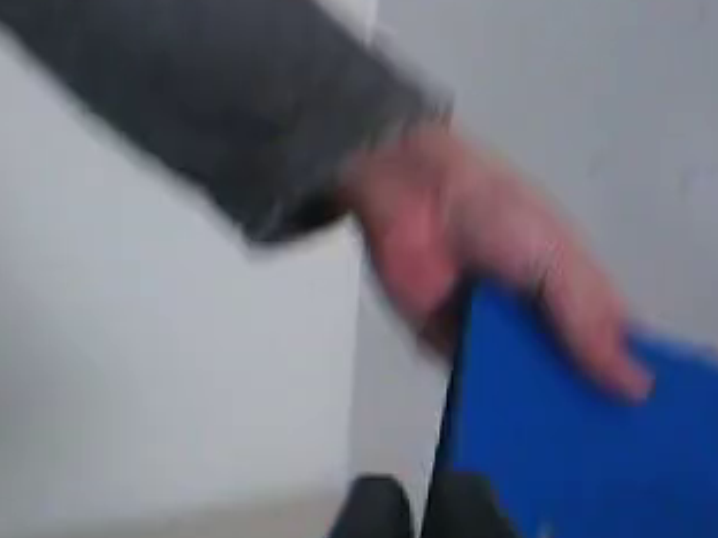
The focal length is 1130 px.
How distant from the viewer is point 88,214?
37.10 inches

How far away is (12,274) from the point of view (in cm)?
92.7

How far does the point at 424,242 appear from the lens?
0.411 m

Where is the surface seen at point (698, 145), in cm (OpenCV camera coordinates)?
(23.5, -8.5, 77.2)

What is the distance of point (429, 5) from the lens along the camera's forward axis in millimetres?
968

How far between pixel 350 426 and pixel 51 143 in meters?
0.419

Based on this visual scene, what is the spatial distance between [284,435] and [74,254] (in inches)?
11.29

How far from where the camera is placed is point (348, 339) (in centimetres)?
111.2

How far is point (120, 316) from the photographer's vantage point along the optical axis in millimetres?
988

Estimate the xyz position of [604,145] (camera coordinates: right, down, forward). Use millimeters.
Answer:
(183, -92, 838)

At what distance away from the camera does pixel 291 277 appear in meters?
1.059

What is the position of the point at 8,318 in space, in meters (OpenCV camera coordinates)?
(-0.281, 0.039, 0.937)

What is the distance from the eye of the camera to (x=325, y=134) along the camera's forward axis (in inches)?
16.01

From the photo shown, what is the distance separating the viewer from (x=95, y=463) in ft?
3.354
